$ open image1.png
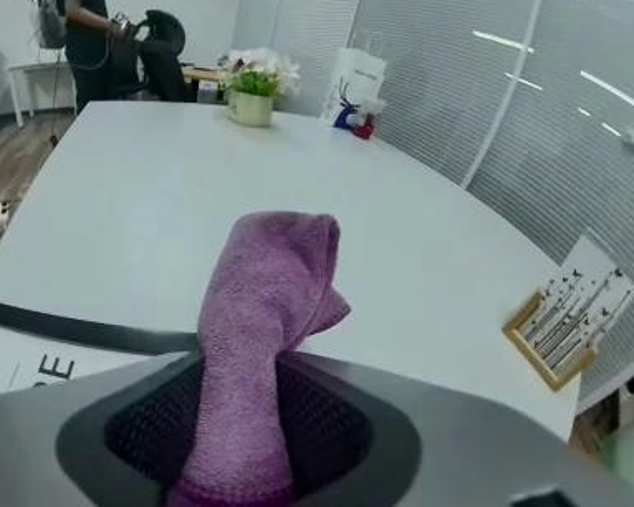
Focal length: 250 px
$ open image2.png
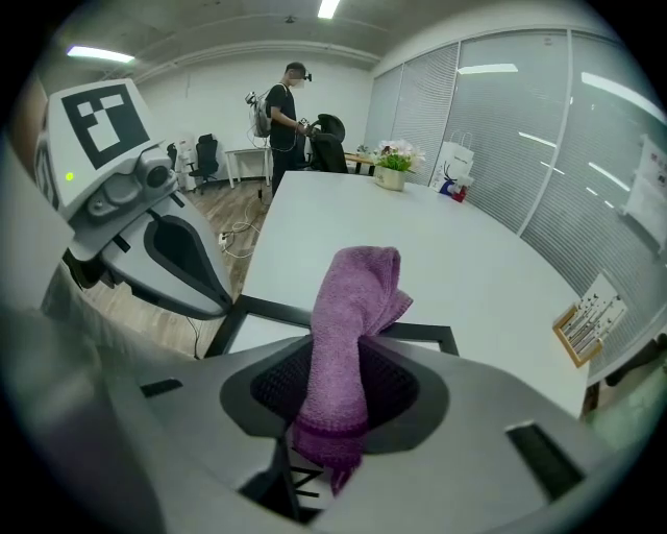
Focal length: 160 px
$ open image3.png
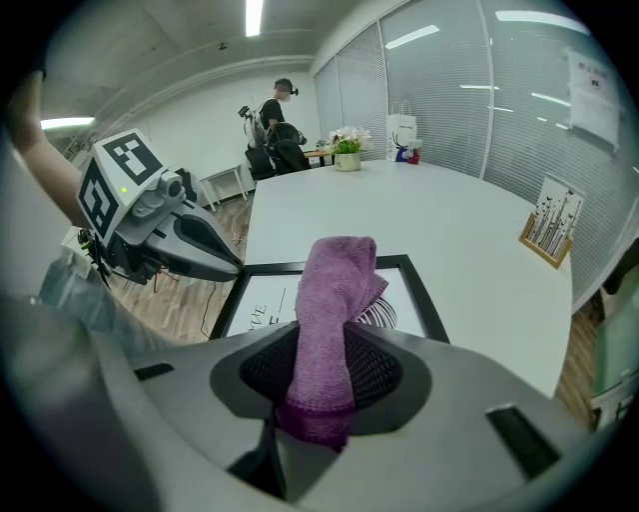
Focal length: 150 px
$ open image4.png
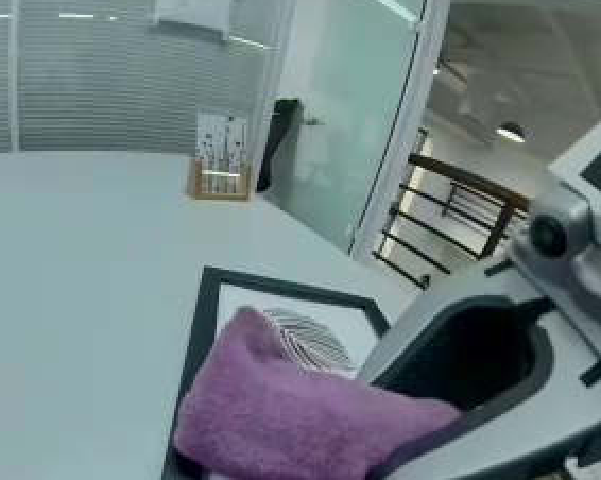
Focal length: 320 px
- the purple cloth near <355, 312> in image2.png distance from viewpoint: 0.108 m
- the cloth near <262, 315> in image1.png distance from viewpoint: 0.107 m
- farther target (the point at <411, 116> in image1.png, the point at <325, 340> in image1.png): The point at <411, 116> in image1.png
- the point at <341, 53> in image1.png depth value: 0.785 m
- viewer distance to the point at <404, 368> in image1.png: 0.193 m
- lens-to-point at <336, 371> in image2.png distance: 0.085 m
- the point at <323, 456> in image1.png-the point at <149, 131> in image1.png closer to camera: The point at <323, 456> in image1.png
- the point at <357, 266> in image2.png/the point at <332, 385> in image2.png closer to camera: The point at <332, 385> in image2.png
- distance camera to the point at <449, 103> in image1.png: 1.204 m
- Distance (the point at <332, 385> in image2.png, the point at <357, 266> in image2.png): 0.088 m
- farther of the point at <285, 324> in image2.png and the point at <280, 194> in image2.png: The point at <280, 194> in image2.png
